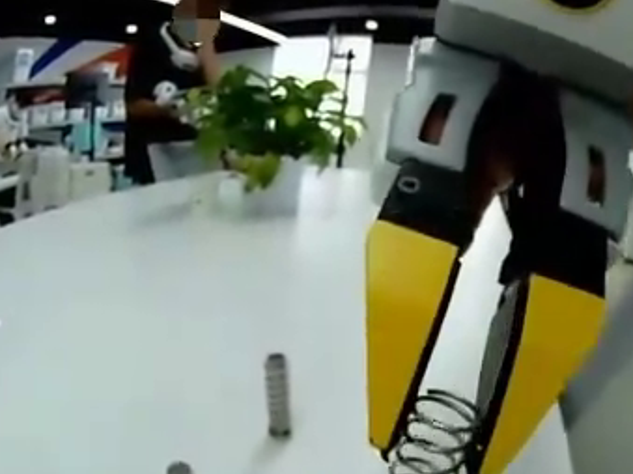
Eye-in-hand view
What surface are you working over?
A smooth white tabletop.
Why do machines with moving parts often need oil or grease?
Oil or grease reduces friction and wear between parts that rub together.
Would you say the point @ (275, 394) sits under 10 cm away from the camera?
No
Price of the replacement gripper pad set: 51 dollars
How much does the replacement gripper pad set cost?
51 dollars.
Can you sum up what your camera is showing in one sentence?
My yellow-and-black gripper is holding a coiled metal spring over a white table, with a leafy green plant and a person in the background.
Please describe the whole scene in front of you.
My gripper, with yellow and black fingers, has a metal spring between its tips above a white table. Another slim, ridged metal piece stands on the table, and the top of a small grey object shows at the bottom edge. Further back are a leafy green plant, a person in dark clothes and some shelves.
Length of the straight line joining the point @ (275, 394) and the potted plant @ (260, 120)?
68.8 cm
